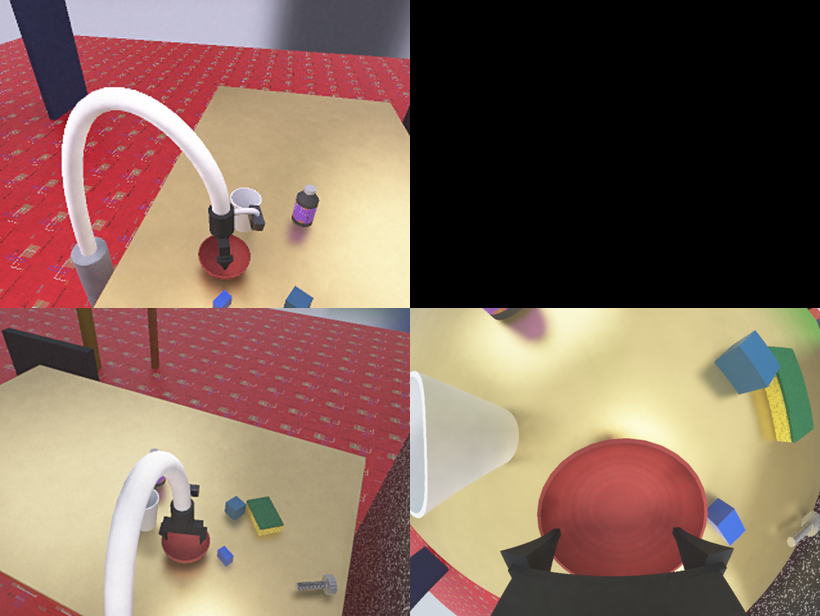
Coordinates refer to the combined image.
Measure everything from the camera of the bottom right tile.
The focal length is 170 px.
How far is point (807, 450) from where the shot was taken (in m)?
0.145

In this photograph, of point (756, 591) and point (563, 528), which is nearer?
point (563, 528)

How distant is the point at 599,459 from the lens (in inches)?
4.98

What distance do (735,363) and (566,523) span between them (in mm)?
214

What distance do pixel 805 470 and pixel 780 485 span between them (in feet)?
0.299

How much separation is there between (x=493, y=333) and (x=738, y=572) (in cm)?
48.3

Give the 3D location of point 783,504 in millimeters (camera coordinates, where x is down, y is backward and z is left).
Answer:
(62, -158, -257)

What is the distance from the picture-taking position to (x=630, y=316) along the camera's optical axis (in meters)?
0.125

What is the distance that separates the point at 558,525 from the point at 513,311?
241 millimetres

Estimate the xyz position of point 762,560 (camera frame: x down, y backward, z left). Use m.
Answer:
(0.169, -0.174, -0.257)

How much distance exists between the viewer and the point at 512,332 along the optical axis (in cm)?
12.5

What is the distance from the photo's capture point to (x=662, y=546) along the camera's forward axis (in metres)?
0.141

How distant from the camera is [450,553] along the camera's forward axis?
17.2cm

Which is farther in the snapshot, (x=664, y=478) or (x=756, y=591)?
(x=756, y=591)

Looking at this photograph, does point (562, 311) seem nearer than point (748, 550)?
Yes

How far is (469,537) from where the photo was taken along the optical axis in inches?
6.43

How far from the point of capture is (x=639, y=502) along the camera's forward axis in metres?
0.149
